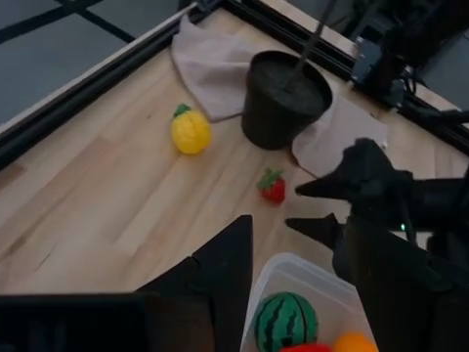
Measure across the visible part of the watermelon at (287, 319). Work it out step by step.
True span: about 5.7 cm
Edge pixels: (254, 328), (314, 312)
Span in the image = sqrt((314 - 254)^2 + (328 - 312)^2) = 62 px
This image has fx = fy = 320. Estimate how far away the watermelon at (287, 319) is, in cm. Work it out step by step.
Depth = focal length * true span / span in the image = 320 * 5.7 / 62 = 29.4 cm
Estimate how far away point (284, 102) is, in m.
0.41
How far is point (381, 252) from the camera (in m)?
0.08
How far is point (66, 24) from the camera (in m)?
1.61
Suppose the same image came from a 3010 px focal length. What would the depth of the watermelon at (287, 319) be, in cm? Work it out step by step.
Depth = focal length * true span / span in the image = 3010 * 5.7 / 62 = 276.7 cm
